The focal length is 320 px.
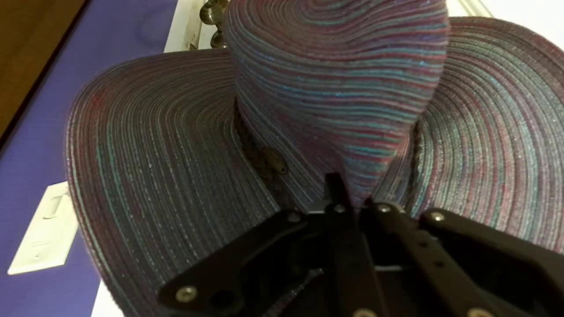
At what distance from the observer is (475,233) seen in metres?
0.11

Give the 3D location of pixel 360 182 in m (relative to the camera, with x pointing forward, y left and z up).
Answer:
(0.142, -0.034, -0.010)

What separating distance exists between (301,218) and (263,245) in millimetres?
22

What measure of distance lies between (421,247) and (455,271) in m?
0.01

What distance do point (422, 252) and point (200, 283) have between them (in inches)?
2.50

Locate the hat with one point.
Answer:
(335, 88)

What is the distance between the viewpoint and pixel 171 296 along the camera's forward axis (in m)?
0.08

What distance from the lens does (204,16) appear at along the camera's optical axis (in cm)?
50.3

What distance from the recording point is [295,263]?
0.397 feet

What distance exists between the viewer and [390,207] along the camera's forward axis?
0.13 meters

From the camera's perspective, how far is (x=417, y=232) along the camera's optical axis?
0.10 m

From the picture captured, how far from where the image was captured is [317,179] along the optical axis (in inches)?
6.70

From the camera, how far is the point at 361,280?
3.18 inches

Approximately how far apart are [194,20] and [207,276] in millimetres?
621

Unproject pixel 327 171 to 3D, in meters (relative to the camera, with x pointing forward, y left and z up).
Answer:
(0.163, -0.023, -0.006)
